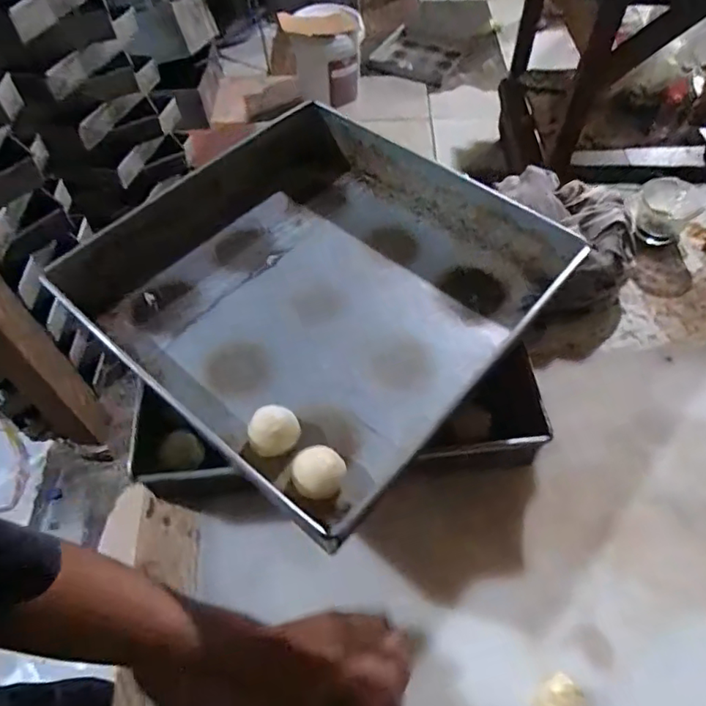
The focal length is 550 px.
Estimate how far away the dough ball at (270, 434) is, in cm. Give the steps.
Edge pixels: (247, 430), (301, 430)
True size ≈ 5.2 cm
Size in pixels = 301 - 247 = 54 px
Distance = focal length · true size / size in pixels = 550 · 5.2 / 54 = 53.0 cm
